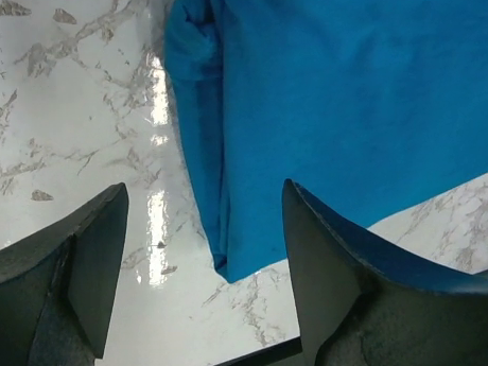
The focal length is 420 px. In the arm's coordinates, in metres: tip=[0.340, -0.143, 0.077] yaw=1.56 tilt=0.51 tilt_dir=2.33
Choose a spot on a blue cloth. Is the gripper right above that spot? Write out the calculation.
Blue cloth: pixel (353, 44)
Spot straight below the gripper: (152, 110)
Gap right in the picture ≈ 0.093 m
Gap up in the picture ≈ 0.030 m
Picture right, in the arm's axes = (cos(yaw), sin(yaw)) = (cos(1.56), sin(1.56)) = (0.011, 1.000)
Picture up, in the arm's axes = (-sin(yaw), cos(yaw)) = (-1.000, 0.011)
Move = gap right × picture right + gap up × picture up = 0.093 × (0.011, 1.000) + 0.030 × (-1.000, 0.011) = (-0.029, 0.093) m
New position = tip + move = (0.340, -0.143) + (-0.029, 0.093) = (0.311, -0.050) m
Distance to move = √((-0.029)² + 0.093²) = 0.097 m
Lined up (within 0.02 m)? 0.097 ≥ 0.02, so no
